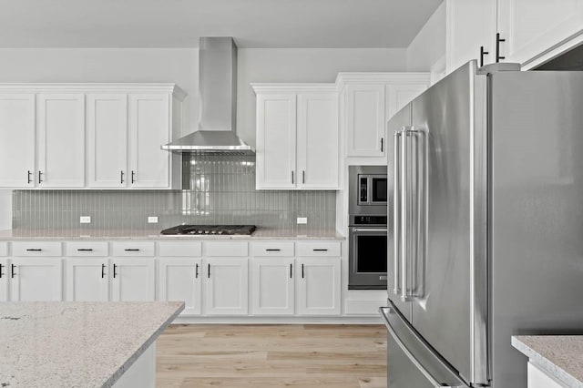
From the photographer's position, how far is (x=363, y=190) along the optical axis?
3932mm

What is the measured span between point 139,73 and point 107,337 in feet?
12.9

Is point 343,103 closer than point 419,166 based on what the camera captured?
No

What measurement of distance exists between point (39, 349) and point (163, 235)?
2.90m

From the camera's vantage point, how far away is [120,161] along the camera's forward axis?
4.17 m

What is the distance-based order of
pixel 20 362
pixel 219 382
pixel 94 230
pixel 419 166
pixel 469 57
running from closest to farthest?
pixel 20 362 < pixel 419 166 < pixel 469 57 < pixel 219 382 < pixel 94 230

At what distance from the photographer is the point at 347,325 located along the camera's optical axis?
396cm

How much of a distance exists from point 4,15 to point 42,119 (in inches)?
38.0

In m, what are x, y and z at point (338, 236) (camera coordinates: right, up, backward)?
(0.46, -0.41, -4.02)

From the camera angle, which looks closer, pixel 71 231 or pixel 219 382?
pixel 219 382

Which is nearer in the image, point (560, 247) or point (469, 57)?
point (560, 247)

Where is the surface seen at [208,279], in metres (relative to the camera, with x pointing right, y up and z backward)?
(-0.79, -0.81, -3.90)

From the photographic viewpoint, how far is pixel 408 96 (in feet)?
12.9

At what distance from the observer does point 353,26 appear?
3973mm

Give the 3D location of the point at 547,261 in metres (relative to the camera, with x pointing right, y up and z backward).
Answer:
(0.77, -0.21, -1.25)

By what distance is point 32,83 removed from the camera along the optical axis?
414 cm

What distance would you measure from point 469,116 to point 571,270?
1.83 feet

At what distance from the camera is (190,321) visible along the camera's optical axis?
3.97 metres

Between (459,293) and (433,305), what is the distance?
216 millimetres

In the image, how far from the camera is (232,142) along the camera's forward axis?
404 cm

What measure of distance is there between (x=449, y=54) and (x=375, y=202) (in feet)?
5.96

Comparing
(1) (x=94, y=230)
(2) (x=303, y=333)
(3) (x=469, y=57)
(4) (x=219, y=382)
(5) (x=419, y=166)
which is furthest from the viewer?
(1) (x=94, y=230)

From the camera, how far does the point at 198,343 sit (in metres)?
3.46
